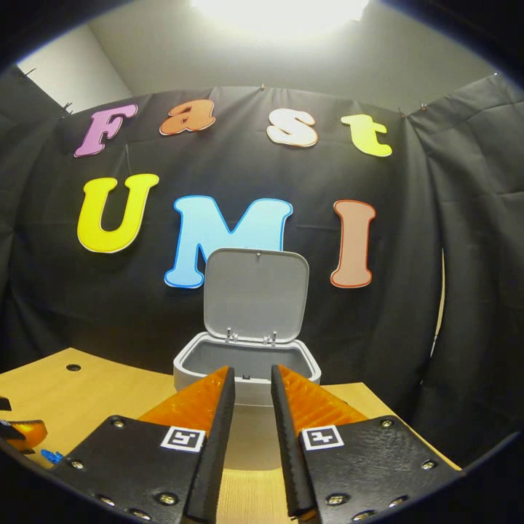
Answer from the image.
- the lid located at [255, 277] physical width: 19.0 cm
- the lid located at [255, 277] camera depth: 41.8 cm
